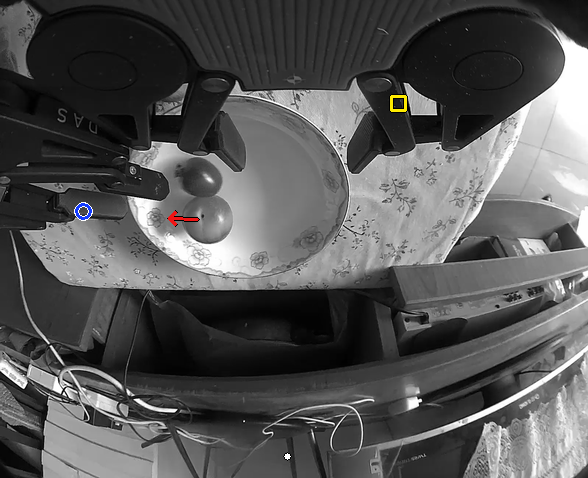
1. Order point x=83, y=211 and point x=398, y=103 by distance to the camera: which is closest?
point x=398, y=103
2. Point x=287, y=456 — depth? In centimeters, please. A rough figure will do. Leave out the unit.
45
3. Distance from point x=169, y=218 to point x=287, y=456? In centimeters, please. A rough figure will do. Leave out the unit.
56
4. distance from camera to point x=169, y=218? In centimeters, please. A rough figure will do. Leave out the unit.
24
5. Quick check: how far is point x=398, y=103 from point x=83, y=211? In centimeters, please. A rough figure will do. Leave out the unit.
18
